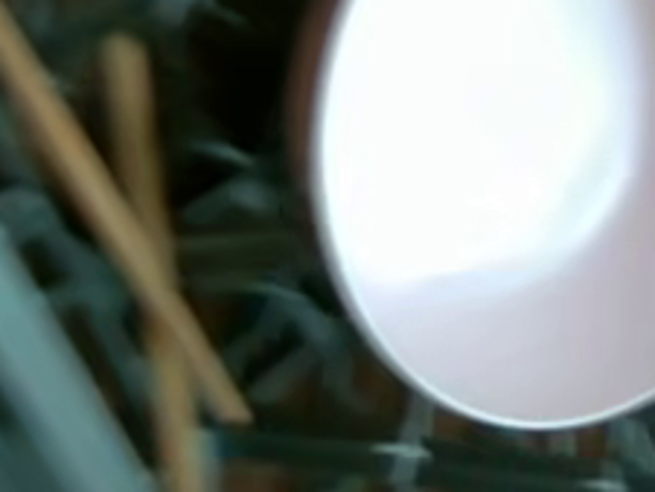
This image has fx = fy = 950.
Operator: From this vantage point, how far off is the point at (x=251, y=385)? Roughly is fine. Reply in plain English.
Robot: The camera sees the point at (x=251, y=385) at a depth of 27 centimetres.
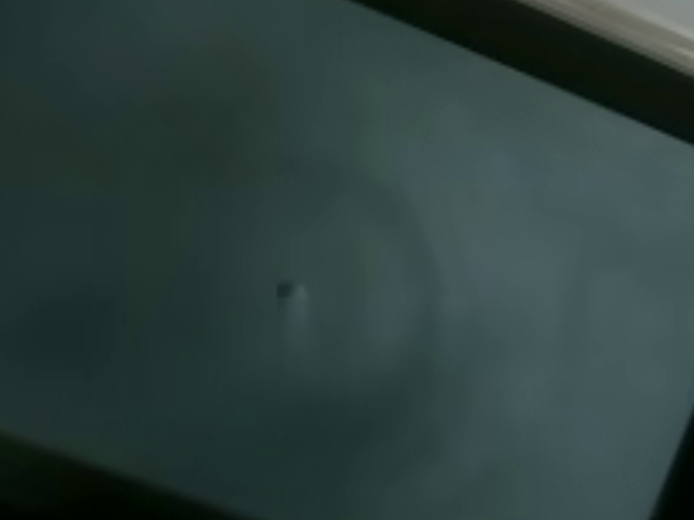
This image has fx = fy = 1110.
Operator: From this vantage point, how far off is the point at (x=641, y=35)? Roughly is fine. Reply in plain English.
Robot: The camera sees the point at (x=641, y=35) at a depth of 32 centimetres.
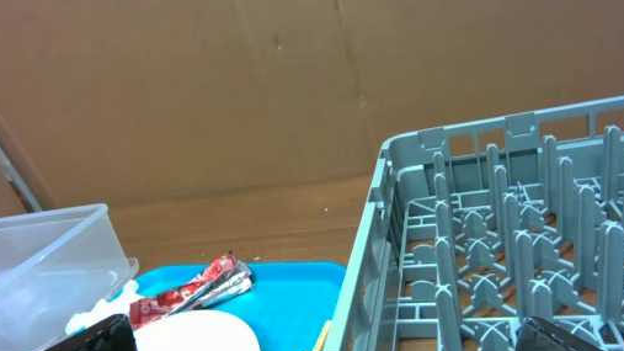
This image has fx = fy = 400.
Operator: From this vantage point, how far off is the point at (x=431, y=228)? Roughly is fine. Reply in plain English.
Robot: The camera sees the point at (x=431, y=228) at a depth of 43 centimetres.
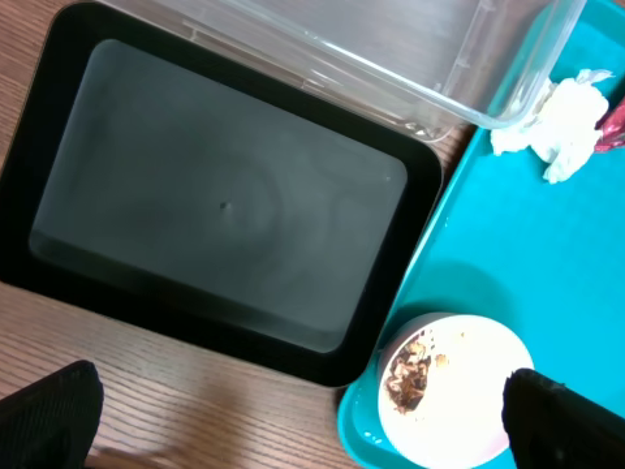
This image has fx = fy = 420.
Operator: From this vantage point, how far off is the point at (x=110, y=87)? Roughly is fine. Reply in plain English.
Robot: The camera sees the point at (x=110, y=87) at a depth of 30 centimetres.
